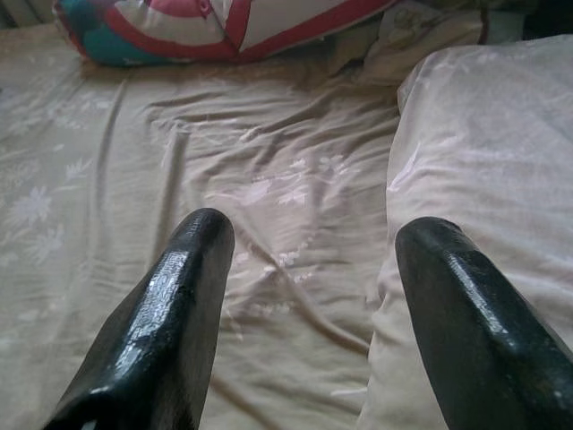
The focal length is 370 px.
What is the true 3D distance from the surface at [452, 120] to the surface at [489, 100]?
2.3 in
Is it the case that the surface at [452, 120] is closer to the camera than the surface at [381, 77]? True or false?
true
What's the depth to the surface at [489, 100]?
About 18.0 in.
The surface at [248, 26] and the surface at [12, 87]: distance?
It's about 26.4 in.
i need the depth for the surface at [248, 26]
It's roughly 29.1 in from the lens.
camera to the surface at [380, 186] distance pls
Roughly 21.1 in from the viewpoint.
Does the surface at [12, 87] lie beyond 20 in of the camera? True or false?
true
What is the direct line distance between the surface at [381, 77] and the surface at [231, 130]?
approx 12.4 in
